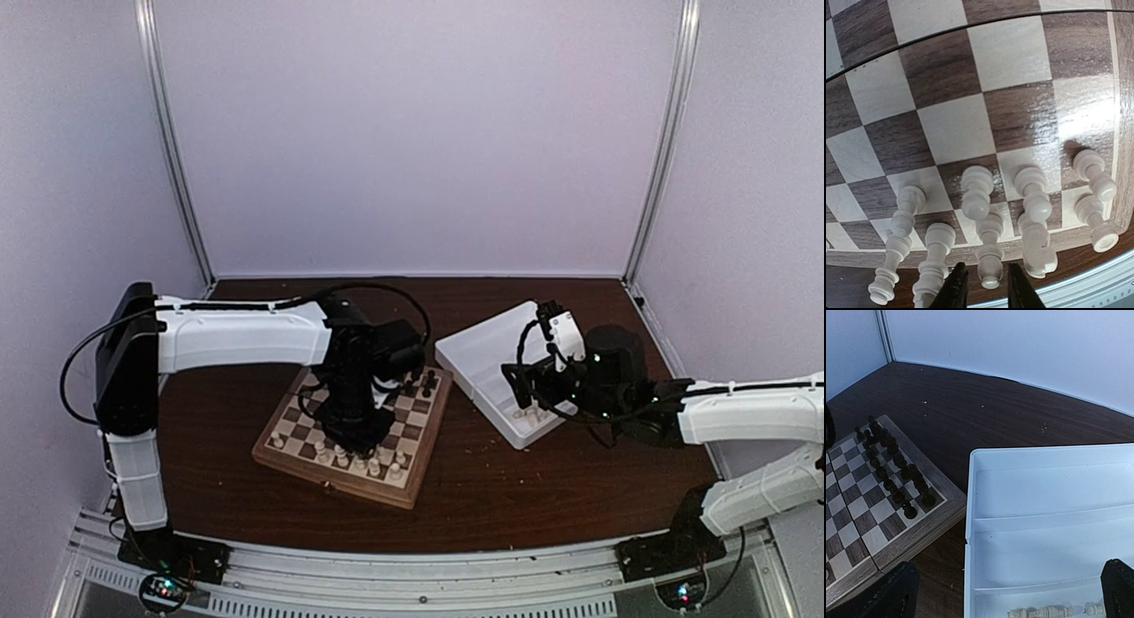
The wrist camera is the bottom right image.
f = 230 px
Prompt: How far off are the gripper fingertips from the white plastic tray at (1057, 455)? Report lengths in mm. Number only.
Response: 250

